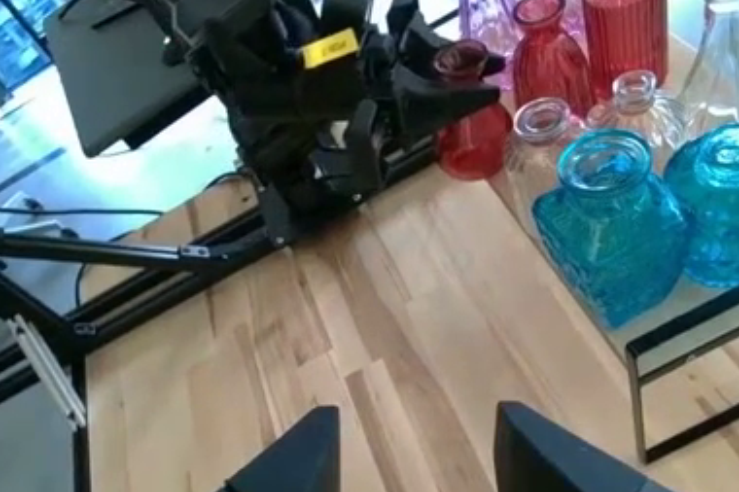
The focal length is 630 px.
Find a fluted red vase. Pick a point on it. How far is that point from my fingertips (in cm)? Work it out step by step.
Where the fingertips would meet: pixel (419, 431), depth ≈ 10.9 cm
Fluted red vase: pixel (638, 37), depth ≈ 46.3 cm
Ahead = object depth − fingertip depth = 46.3 − 10.9 = 35.4 cm
Right of the fingertips ≈ 19.6 cm
Down from the fingertips ≈ -22.9 cm
Total distance = √(ahead² + right² + down²) = √(35.4² + 19.6² + (-22.9)²) = 46.5 cm
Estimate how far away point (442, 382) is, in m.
0.61
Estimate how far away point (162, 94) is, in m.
0.99
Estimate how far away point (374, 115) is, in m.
0.43
